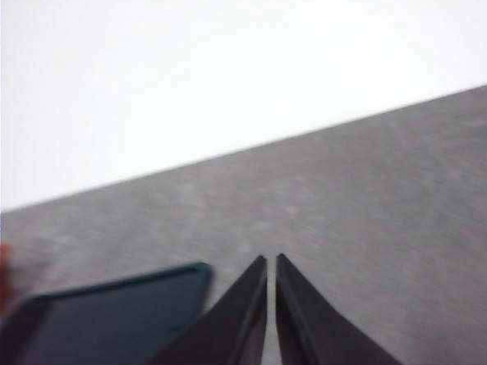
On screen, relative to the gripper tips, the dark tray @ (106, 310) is lower.
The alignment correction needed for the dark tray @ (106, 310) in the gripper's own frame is 7.2 inches to the left and 8.6 inches down.
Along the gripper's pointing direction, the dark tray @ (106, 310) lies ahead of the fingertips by 9.1 inches.
